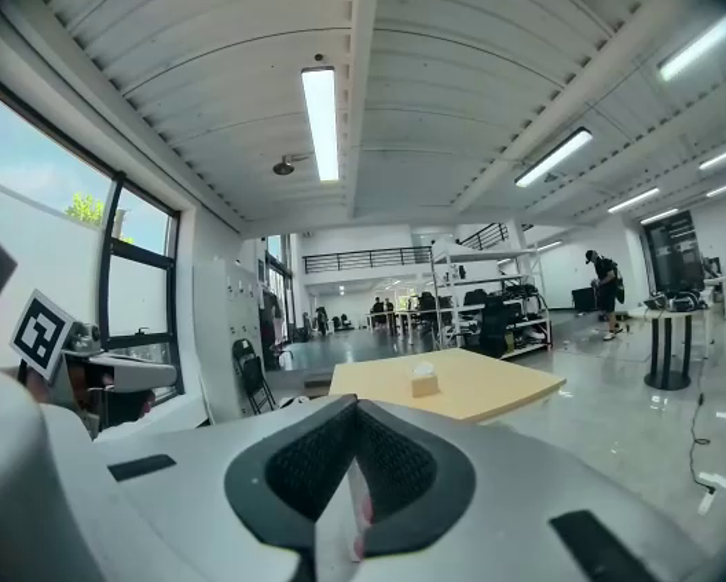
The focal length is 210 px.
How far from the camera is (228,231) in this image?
271.5 cm

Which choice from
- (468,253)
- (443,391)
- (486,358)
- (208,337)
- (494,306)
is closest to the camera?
(443,391)

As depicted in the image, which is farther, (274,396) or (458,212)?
(458,212)

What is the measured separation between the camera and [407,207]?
10.760 ft

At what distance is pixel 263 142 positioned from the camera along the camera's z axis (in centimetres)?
160.8

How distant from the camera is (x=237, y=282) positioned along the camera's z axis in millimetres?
2120

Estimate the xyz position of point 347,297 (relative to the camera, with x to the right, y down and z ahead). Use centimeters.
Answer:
(-36.8, 15.9, 477.3)

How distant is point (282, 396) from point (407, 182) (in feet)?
11.221

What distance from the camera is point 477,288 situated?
18.671 ft

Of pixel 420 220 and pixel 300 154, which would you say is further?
pixel 420 220

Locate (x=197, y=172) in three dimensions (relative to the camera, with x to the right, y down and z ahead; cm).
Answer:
(-180.3, -130.9, 173.3)

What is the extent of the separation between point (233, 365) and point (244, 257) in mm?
2033

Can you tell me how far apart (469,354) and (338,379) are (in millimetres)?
909

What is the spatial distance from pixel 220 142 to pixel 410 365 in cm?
247.6

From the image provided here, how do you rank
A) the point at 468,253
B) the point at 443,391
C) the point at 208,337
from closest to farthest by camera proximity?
the point at 443,391
the point at 208,337
the point at 468,253

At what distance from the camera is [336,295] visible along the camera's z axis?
4764mm

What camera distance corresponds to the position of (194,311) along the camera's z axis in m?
1.797

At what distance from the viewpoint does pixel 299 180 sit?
2.324 meters

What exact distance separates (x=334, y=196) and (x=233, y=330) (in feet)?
7.154

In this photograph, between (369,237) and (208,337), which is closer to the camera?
(208,337)

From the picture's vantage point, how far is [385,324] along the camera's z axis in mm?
4716

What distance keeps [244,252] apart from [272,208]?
3.122 feet

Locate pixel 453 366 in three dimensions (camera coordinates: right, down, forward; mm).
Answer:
(531, 443, 1117)
